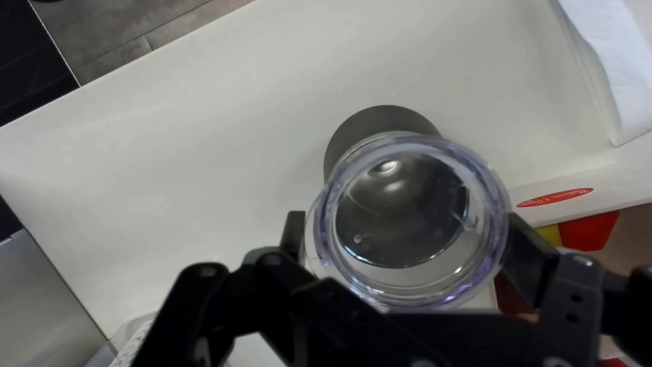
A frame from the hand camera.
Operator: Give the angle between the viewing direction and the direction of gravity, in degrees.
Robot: around 19°
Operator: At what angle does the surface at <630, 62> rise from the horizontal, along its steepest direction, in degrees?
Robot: around 12°
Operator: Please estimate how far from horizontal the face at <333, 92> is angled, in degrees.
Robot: around 0°
